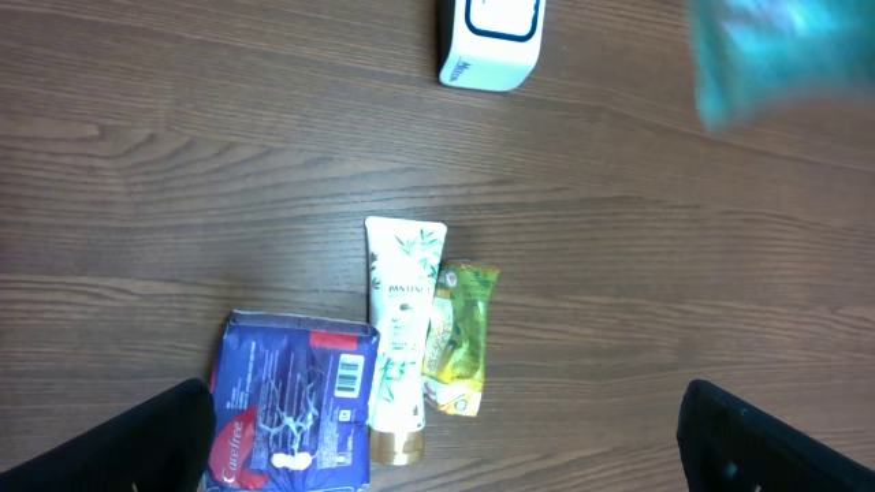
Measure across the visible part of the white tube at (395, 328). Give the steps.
Physical size ≈ 21.2 cm
Opposite edges: (382, 462), (406, 220)
Apparent size = √((406 - 382)² + (462 - 220)²) = 243 px
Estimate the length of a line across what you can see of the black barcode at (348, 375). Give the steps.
Physical size ≈ 3.3 cm
Opposite edges: (346, 396), (352, 354)
Apparent size = √((352 - 346)² + (396 - 354)²) = 42 px
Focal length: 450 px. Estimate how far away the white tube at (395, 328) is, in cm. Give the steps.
Distance from the camera = focal length × physical size / apparent size = 450 × 21.2 / 243 = 39.3 cm
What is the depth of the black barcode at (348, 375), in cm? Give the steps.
Distance from the camera = focal length × physical size / apparent size = 450 × 3.3 / 42 = 35.4 cm
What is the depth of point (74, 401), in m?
0.339
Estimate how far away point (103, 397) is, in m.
0.345
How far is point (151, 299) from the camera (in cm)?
36.0
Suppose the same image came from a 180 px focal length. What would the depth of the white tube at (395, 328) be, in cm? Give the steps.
Distance from the camera = focal length × physical size / apparent size = 180 × 21.2 / 243 = 15.7 cm
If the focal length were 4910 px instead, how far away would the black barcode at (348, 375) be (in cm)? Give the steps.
Distance from the camera = focal length × physical size / apparent size = 4910 × 3.3 / 42 = 385.8 cm
